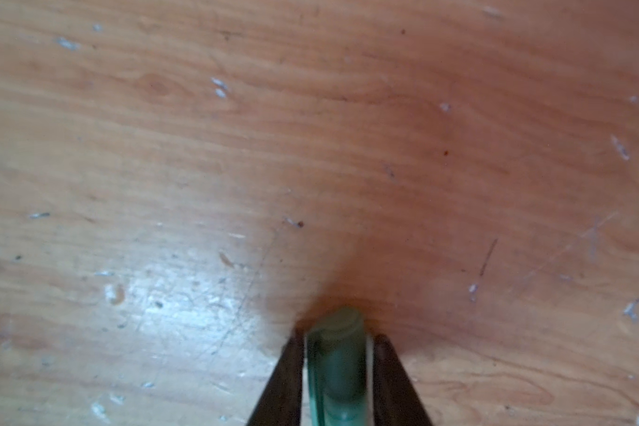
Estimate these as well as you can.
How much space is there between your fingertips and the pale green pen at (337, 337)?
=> 0.9 centimetres
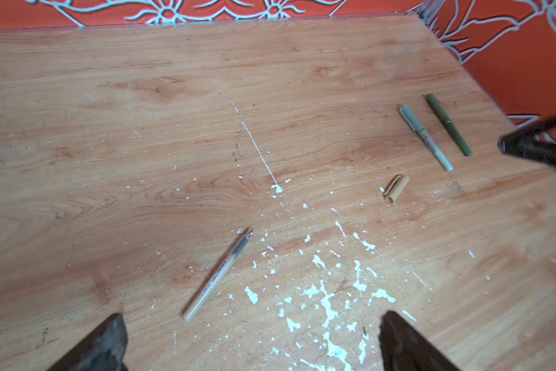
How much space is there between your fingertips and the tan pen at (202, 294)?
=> 21.9 centimetres
